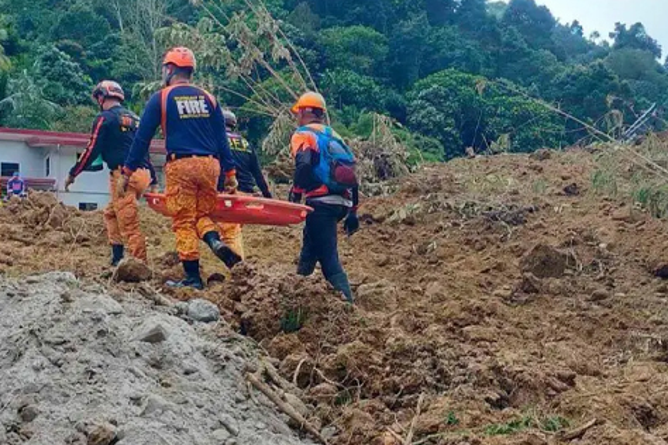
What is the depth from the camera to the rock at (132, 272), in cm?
604.3
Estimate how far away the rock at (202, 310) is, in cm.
516.0
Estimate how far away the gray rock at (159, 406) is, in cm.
379.5
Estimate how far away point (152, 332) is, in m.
4.359
